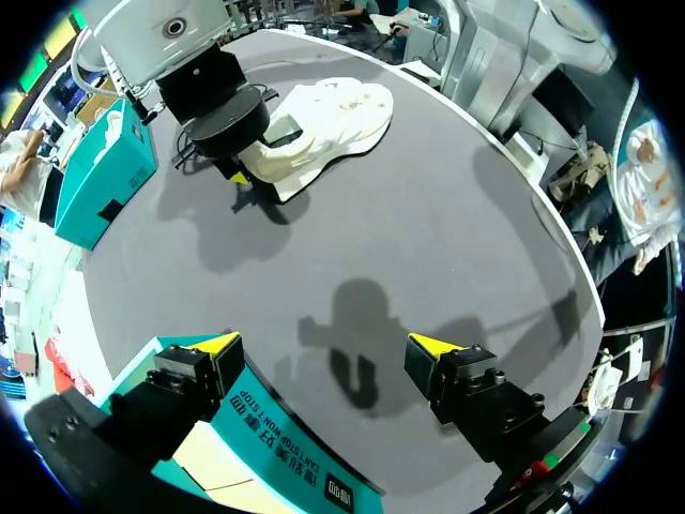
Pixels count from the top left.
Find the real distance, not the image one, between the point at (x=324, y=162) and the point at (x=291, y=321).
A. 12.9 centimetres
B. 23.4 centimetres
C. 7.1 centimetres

B

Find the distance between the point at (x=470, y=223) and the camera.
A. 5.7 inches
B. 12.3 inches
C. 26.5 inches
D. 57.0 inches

B

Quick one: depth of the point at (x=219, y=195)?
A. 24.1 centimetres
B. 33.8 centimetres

B

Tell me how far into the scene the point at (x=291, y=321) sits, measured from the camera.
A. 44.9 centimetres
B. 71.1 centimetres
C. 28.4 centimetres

C

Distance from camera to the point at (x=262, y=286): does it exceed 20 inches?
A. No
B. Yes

A

